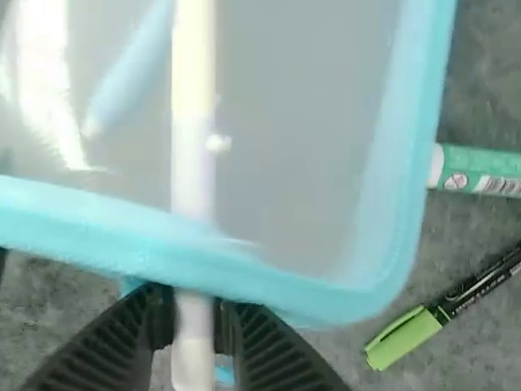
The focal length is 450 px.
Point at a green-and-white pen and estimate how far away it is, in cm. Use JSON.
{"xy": [484, 171], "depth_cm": 20.0}
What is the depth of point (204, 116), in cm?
13.0
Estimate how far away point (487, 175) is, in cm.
20.1
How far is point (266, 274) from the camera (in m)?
0.128
